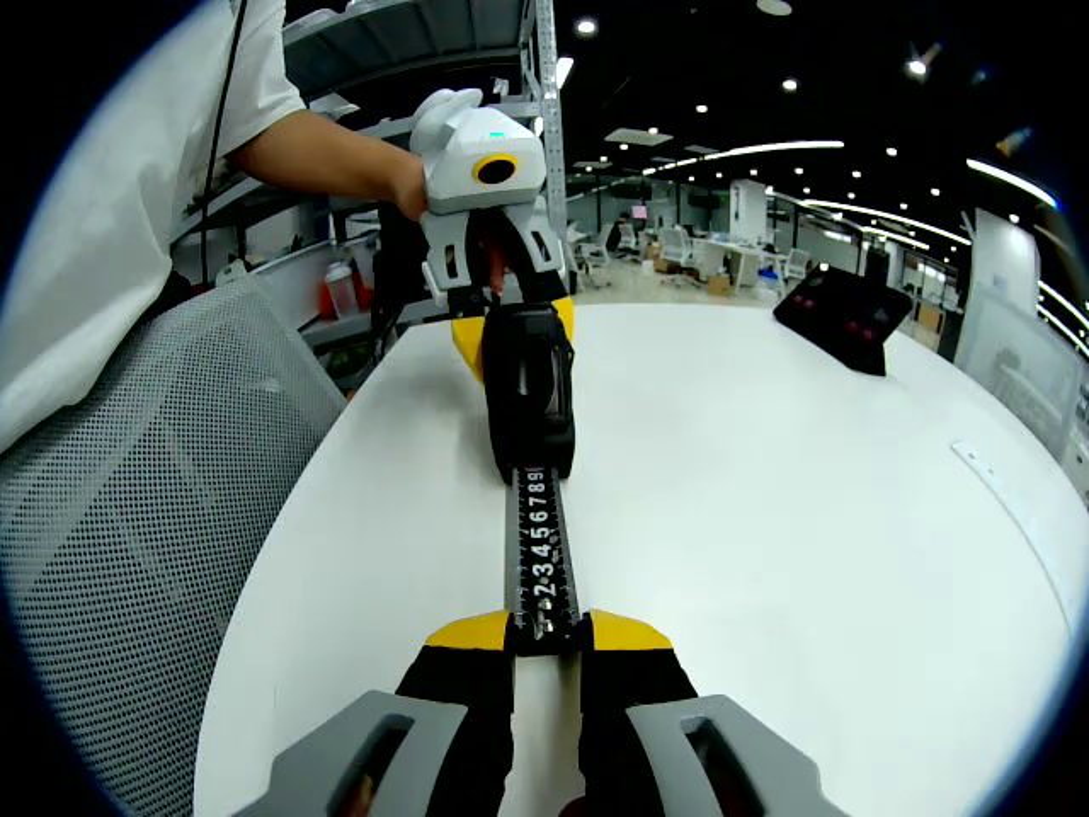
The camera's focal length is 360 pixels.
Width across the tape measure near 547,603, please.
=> 2.1 centimetres
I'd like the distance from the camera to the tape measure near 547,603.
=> 11.4 centimetres
